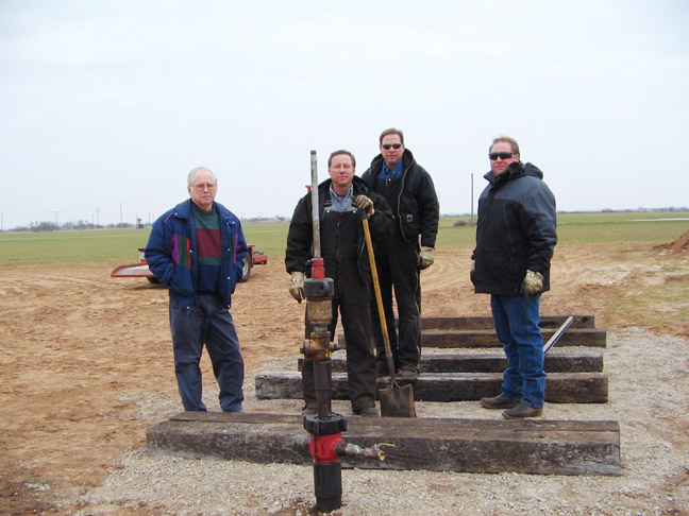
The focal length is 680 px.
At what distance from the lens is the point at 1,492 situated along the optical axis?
153 inches

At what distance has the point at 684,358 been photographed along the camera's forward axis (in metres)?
6.79

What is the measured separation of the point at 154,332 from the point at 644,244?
20.6 meters

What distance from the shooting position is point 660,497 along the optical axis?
138 inches

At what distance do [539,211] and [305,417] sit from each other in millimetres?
2187

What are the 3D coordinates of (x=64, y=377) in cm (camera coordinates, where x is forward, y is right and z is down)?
(695, -285, 122)

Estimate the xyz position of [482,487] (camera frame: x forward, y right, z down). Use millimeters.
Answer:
(3691, 745, 1246)

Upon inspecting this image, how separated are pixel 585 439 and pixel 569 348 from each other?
3.55 m

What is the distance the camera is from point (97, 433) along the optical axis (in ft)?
16.5

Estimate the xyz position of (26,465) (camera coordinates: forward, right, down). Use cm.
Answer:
(434, -203, 132)

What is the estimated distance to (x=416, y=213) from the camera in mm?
5457

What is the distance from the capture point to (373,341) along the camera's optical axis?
5.29 metres

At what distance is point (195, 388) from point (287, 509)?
164 centimetres

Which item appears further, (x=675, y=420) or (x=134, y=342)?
(x=134, y=342)

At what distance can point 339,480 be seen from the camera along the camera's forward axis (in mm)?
3451

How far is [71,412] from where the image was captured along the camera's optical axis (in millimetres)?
5609

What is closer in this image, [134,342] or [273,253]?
[134,342]

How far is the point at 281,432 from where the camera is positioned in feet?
13.8

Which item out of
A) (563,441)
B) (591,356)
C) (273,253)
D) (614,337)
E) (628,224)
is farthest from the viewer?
(628,224)

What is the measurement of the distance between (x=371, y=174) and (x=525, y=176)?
1.35m

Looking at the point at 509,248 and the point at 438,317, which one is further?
the point at 438,317

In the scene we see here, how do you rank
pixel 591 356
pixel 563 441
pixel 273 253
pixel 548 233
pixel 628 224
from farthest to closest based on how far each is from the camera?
pixel 628 224 → pixel 273 253 → pixel 591 356 → pixel 548 233 → pixel 563 441

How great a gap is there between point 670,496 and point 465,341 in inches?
159
